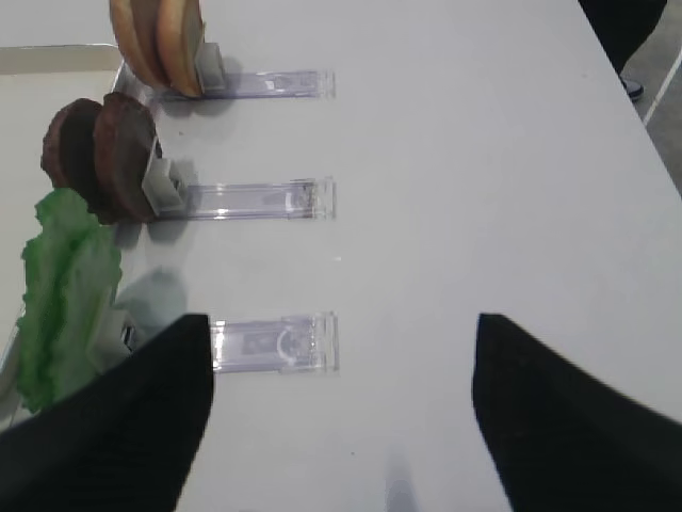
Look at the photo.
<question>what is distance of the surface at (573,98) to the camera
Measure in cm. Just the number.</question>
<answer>48.1</answer>
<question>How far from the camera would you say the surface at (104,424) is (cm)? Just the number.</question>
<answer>7.3</answer>
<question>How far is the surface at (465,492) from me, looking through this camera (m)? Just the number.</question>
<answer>0.289</answer>
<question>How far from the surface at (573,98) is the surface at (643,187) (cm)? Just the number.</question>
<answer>11.3</answer>
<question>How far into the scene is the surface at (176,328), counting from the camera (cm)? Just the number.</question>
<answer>10.8</answer>
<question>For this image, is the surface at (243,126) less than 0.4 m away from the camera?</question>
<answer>No</answer>
